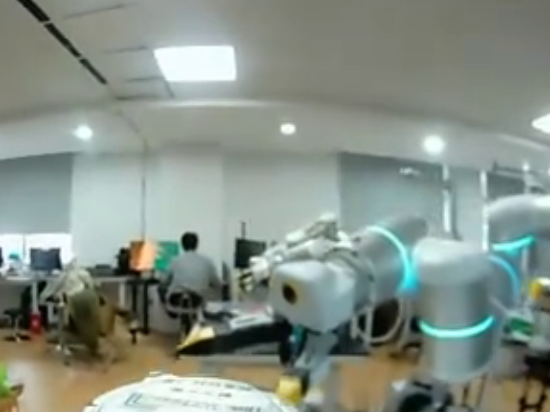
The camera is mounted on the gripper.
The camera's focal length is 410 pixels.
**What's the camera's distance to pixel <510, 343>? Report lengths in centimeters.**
193.7cm

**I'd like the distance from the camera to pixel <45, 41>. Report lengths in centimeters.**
243.6cm

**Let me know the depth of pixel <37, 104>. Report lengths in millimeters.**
3575mm

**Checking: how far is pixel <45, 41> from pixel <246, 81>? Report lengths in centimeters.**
176.9cm

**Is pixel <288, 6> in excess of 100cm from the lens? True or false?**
true

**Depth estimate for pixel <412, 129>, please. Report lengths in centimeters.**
435.0cm

